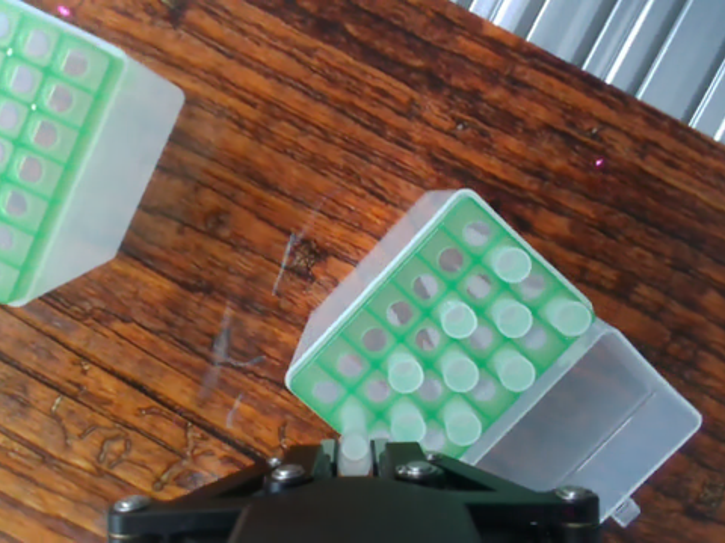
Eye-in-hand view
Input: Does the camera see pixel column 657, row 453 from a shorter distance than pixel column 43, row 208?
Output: no
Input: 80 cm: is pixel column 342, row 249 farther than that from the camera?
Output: no
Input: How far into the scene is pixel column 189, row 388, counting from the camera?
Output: 45.4 cm
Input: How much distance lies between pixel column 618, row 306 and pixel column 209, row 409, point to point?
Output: 27.9 cm
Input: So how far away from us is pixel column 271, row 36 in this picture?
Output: 42.2 cm
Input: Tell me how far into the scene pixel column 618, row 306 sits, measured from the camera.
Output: 44.8 cm
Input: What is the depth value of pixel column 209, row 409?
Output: 45.6 cm
